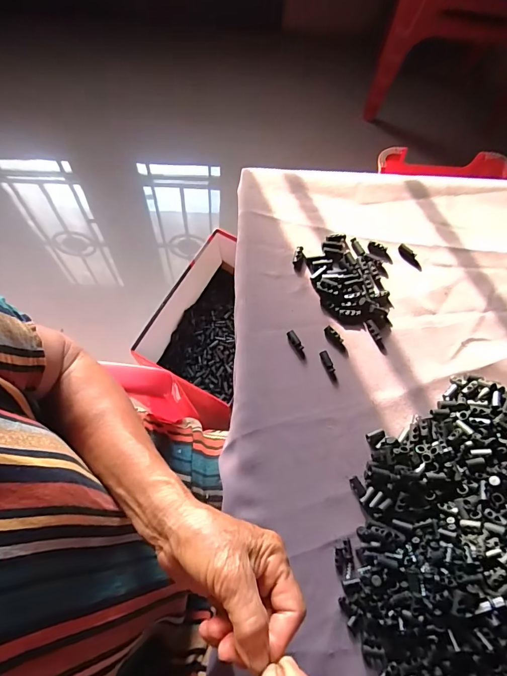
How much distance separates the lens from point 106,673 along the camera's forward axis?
0.279 m

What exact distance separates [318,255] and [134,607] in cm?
39.0

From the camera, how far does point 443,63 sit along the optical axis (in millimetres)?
1093

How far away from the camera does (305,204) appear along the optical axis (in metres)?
0.506

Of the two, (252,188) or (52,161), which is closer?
(252,188)

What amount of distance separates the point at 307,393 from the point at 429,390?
0.131m

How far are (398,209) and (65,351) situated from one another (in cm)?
42.5

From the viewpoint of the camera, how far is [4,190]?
224.3 centimetres

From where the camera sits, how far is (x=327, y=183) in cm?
51.3

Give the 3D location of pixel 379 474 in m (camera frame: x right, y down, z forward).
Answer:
(0.121, 0.130, 0.375)

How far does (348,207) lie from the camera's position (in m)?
0.503

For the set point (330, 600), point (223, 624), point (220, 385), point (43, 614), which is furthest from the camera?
point (220, 385)

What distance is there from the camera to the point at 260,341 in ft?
1.420

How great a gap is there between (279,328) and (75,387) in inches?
8.56

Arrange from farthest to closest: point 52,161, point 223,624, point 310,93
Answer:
point 52,161 → point 310,93 → point 223,624

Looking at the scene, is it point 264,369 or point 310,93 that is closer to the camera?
point 264,369

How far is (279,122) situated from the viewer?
71.37 inches

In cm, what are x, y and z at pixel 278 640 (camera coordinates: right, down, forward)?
(1.6, 19.3, 25.0)

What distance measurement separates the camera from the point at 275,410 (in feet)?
1.330

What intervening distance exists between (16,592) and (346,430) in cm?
29.4

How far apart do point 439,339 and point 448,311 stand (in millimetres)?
39

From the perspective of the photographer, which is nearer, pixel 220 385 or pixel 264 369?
pixel 264 369

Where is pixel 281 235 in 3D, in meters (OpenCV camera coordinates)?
(0.035, -0.127, 0.485)
